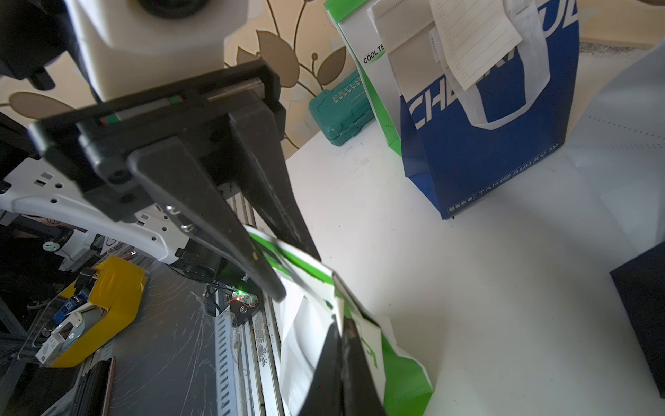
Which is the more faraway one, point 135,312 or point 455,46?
Point 135,312.
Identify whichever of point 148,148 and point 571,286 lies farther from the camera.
Point 571,286.
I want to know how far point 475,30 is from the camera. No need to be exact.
9 inches.
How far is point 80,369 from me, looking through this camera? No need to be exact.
24 inches.
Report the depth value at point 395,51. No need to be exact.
9 inches.
